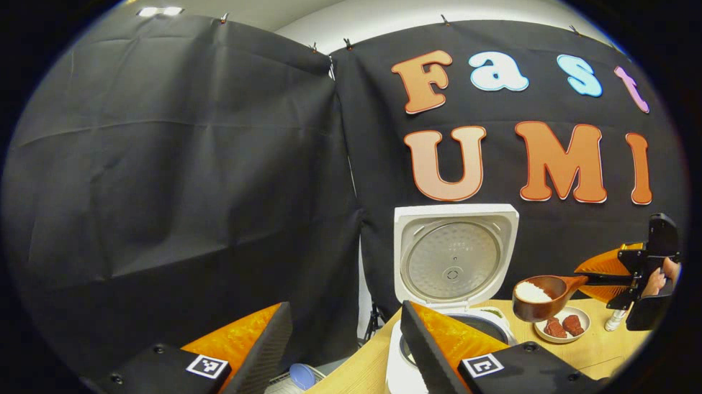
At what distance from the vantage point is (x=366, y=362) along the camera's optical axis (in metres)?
0.401

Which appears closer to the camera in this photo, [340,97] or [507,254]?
[507,254]

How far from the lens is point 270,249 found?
67.6 cm

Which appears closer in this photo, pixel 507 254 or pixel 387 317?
pixel 507 254

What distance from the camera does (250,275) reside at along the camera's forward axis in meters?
0.600

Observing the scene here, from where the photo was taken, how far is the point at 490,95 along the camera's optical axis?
2.238 ft

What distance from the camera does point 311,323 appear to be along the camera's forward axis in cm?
81.8

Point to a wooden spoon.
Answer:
(541, 295)

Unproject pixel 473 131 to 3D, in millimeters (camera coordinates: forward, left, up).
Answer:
(744, -457, 283)

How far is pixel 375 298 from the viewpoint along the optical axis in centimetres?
113.1

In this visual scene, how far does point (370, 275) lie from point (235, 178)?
84.1cm

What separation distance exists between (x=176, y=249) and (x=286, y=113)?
65.7 centimetres

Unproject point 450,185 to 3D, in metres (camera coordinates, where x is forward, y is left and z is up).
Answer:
(0.835, -0.386, 0.057)

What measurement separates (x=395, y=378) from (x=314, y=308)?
0.674 meters

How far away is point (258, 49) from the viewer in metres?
0.720

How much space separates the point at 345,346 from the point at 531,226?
1.172 metres

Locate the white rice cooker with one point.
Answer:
(419, 390)

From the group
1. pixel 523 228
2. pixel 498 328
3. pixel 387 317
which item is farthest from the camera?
pixel 387 317

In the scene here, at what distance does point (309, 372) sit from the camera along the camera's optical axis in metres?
0.774
